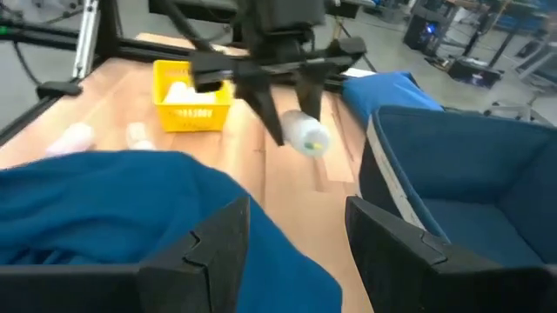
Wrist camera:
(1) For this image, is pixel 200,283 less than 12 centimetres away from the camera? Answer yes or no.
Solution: yes
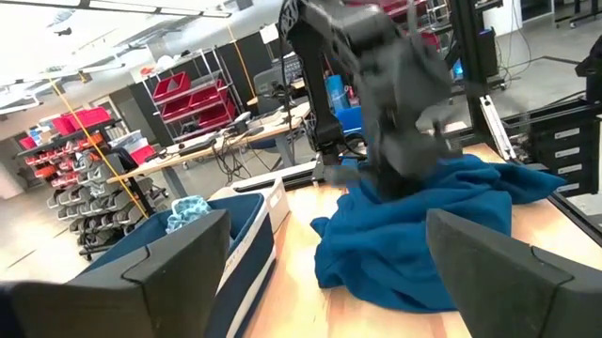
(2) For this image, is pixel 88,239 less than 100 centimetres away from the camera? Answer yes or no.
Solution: no
